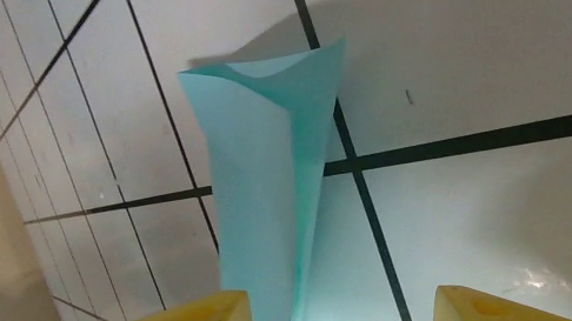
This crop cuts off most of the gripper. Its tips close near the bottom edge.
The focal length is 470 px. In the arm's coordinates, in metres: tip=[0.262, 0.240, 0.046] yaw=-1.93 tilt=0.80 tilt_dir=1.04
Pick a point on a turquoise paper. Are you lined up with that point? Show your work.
Turquoise paper: at (264, 113)
Where the gripper would land, going straight down: (437, 245)
Offset right in the picture: about -0.059 m
Offset up in the picture: about 0.024 m
Picture right, in the arm's axes = (cos(yaw), sin(yaw)) = (cos(-1.93), sin(-1.93)) = (-0.352, -0.936)
Picture up, in the arm's axes = (-sin(yaw), cos(yaw)) = (0.936, -0.352)
Move = offset right * picture right + offset up * picture up = -0.059 * (-0.352, -0.936) + 0.024 * (0.936, -0.352) = (0.043, 0.047) m
Target = tip + move = (0.262, 0.240) + (0.043, 0.047) = (0.305, 0.287) m
Distance to move = sqrt(0.043^2 + 0.047^2) = 0.064 m
Lined up (within 0.02 m)? 0.064 >= 0.02, so no
